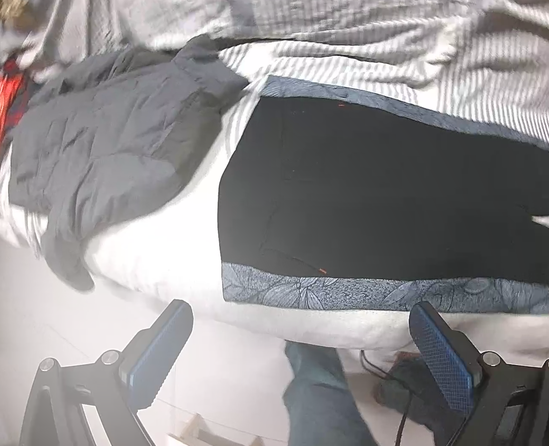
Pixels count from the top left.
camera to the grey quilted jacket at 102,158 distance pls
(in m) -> 0.388
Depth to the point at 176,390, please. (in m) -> 0.876
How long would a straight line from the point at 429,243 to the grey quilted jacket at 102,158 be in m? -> 0.535
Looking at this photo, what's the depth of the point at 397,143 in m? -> 0.330
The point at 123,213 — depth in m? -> 0.376
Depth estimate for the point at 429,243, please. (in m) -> 0.284
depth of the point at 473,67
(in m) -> 0.310
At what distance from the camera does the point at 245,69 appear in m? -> 0.458
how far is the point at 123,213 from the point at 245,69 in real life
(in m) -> 0.353
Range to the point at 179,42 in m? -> 0.431
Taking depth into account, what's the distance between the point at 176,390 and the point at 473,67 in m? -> 1.383
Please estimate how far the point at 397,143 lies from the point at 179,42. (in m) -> 0.479
